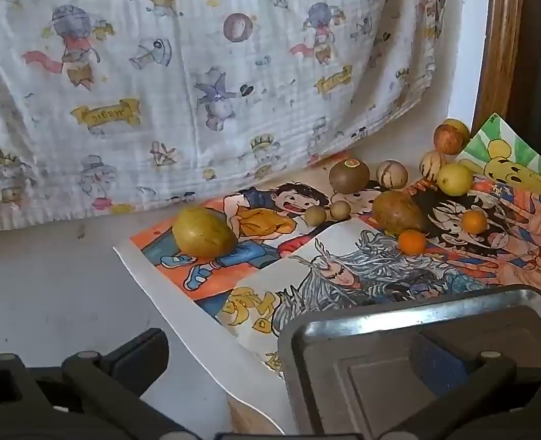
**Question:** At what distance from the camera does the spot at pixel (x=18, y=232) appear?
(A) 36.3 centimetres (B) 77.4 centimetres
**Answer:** A

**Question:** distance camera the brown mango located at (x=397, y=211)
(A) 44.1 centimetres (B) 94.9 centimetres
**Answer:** A

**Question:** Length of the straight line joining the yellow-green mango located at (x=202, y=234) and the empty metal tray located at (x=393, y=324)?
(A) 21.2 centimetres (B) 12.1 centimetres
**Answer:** A

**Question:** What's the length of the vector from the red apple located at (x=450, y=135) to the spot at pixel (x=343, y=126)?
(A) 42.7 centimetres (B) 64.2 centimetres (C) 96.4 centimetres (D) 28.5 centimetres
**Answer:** D

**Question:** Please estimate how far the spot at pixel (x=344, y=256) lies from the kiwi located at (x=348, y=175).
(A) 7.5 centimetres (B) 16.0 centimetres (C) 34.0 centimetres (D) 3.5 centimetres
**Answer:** B

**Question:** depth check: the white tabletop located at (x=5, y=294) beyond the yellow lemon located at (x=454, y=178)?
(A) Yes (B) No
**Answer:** B

